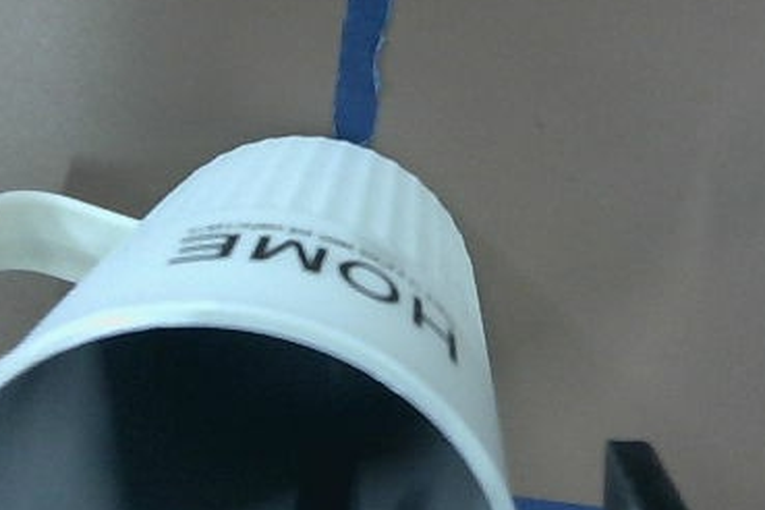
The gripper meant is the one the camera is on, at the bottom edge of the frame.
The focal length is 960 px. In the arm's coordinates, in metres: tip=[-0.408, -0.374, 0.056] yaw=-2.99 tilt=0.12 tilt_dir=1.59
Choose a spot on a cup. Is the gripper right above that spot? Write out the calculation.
Cup: pixel (73, 488)
Spot straight below the gripper: (478, 499)
Offset right in the image ≈ -0.071 m
Offset up in the image ≈ 0.000 m
Image right, in the arm's axes = (cos(yaw), sin(yaw)) = (cos(-2.99), sin(-2.99)) = (-0.989, -0.151)
Image up, in the arm's axes = (-sin(yaw), cos(yaw)) = (0.151, -0.989)
Move = offset right · image right + offset up · image up = -0.071 · (-0.989, -0.151) + 0.000 · (0.151, -0.989) = (0.070, 0.011) m
Goal = tip + move = (-0.408, -0.374) + (0.070, 0.011) = (-0.338, -0.363) m
Length of the move = √(0.070² + 0.011²) = 0.071 m
Lined up (within 0.02 m)? 0.071 ≥ 0.02, so no
